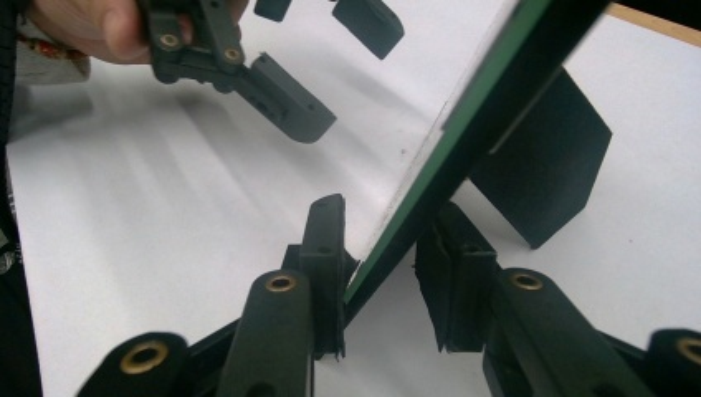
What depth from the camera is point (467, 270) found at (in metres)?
0.073

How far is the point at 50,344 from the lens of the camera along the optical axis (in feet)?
0.489

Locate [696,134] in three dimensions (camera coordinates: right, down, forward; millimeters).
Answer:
(232, -42, 239)

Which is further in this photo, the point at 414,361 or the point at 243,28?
the point at 243,28

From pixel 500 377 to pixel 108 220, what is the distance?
7.90 inches

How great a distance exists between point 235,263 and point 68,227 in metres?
0.095

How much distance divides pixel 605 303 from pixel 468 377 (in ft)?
0.251

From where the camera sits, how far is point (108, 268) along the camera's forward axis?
0.172 m

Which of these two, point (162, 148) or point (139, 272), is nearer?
point (139, 272)

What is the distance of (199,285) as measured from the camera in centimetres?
16.7

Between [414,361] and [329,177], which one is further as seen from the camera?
[329,177]

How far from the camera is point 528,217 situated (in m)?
0.172

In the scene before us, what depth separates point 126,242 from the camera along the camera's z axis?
18.2 centimetres

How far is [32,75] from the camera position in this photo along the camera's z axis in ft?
0.724

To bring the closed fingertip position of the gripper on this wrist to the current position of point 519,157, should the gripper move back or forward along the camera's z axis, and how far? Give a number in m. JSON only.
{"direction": "forward", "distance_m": 0.044}

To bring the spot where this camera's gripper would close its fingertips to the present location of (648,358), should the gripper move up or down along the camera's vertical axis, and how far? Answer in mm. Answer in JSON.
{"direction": "down", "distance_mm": 19}

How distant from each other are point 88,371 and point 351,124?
189 mm

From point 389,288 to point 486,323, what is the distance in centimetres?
9.4

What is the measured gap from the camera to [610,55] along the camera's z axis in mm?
307

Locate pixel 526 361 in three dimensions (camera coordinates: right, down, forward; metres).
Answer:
(0.027, 0.025, 0.055)

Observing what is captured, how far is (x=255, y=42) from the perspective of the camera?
0.315 metres

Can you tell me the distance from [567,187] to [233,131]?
0.198m

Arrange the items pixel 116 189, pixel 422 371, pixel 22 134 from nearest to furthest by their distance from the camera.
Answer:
1. pixel 422 371
2. pixel 116 189
3. pixel 22 134

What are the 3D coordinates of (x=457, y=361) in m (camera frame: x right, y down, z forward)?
(0.044, 0.067, 0.146)

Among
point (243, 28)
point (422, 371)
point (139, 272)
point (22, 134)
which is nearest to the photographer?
point (422, 371)

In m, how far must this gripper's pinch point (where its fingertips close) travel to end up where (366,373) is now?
0.070

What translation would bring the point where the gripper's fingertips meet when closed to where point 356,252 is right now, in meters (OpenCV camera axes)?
(-0.006, 0.020, 0.067)
